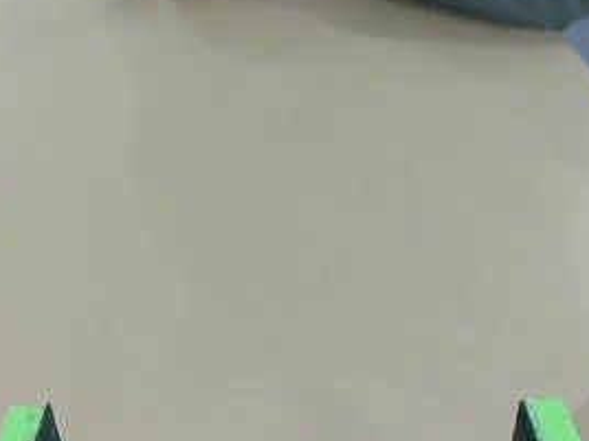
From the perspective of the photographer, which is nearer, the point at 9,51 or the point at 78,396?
the point at 78,396

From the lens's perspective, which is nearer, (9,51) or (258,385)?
(258,385)

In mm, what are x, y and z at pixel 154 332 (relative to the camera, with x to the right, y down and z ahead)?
(-82, 66, 461)

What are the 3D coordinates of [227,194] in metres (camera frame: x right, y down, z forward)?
(-0.042, -0.017, 0.502)

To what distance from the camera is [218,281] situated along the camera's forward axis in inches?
18.86

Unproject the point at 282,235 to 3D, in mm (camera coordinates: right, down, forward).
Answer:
(-7, 10, 495)

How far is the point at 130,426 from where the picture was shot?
0.438 metres

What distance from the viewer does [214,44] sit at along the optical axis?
545 mm

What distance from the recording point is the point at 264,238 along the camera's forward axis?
0.493m

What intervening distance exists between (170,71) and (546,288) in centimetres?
29.0

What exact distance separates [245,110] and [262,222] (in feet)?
0.267

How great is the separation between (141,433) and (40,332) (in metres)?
0.085

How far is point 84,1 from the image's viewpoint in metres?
0.548

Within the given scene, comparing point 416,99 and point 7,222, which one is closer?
point 7,222

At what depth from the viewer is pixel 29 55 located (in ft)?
1.720

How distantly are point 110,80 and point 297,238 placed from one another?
0.167 meters

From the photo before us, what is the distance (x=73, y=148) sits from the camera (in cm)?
50.2

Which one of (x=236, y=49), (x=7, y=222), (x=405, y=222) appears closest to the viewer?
(x=7, y=222)

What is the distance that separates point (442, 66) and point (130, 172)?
23.4cm

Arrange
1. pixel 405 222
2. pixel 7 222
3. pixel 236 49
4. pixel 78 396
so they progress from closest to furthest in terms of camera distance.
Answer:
pixel 78 396
pixel 7 222
pixel 405 222
pixel 236 49

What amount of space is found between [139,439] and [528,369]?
240 mm

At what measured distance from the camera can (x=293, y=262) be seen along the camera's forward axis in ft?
1.603

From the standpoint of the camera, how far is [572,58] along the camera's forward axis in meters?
0.580
